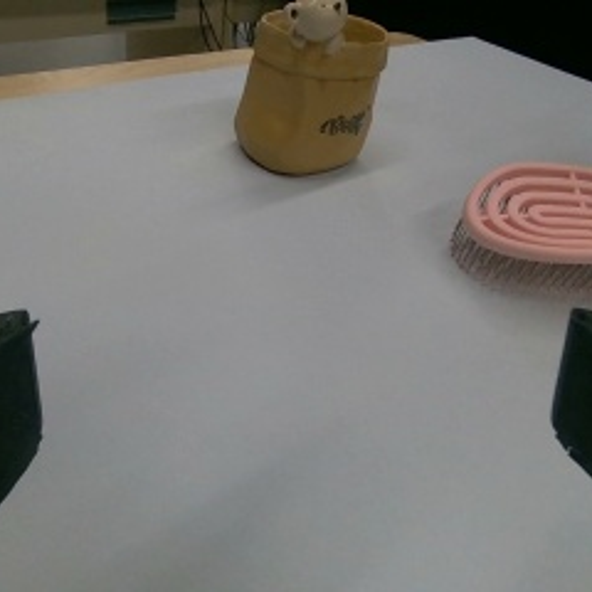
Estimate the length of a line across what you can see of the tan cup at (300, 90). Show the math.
True span ≈ 7.6 cm
Edge pixels: (247, 77), (372, 108)
Apparent span = √((372 - 247)² + (108 - 77)²) = 129 px
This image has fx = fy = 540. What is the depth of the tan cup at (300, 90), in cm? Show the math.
Distance = focal length × true span / apparent span = 540 × 7.6 / 129 = 31.8 cm
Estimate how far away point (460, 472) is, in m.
0.18
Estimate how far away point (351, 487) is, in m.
0.17
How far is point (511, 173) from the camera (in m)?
0.28
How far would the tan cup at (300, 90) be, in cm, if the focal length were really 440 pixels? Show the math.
Distance = focal length × true span / apparent span = 440 × 7.6 / 129 = 25.9 cm
